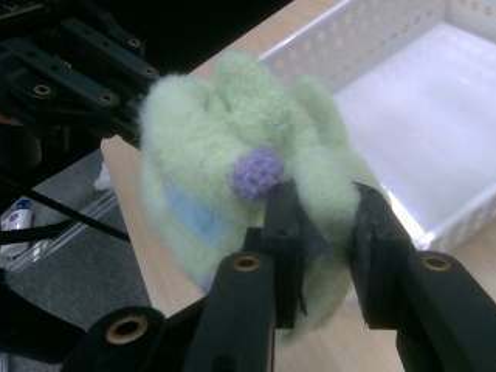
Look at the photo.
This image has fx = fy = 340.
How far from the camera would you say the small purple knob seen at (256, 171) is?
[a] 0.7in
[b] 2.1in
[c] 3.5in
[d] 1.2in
c
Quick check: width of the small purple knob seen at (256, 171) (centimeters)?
1.5cm
